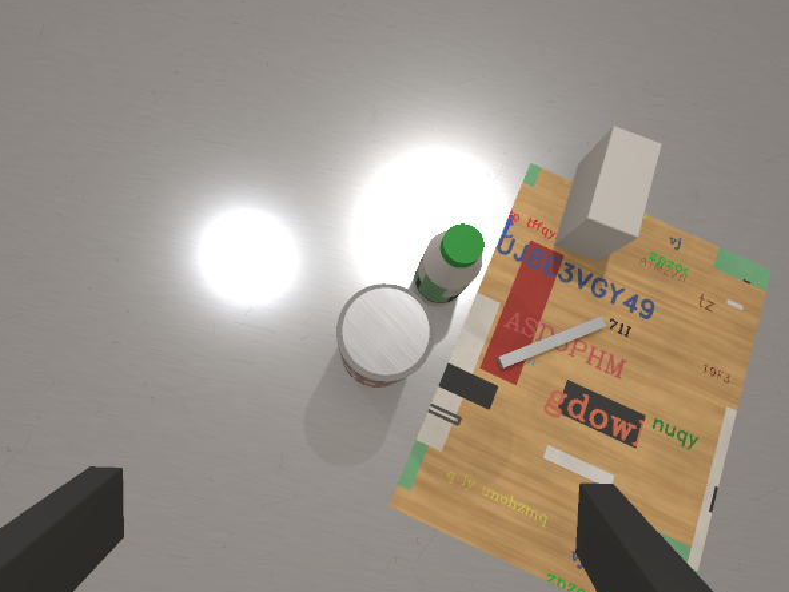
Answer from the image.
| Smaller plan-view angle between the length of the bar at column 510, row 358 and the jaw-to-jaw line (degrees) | 23 deg |
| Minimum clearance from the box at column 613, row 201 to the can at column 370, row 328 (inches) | 7 inches |
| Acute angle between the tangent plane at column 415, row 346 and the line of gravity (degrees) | 90 deg |
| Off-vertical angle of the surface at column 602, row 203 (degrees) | 90 deg |
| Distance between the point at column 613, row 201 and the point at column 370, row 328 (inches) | 10 inches |
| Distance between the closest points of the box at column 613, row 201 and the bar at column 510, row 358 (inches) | 2 inches |
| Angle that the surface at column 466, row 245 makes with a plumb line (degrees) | 90 deg |
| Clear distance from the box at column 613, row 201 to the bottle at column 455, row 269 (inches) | 4 inches |
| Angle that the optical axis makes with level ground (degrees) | 77 deg |
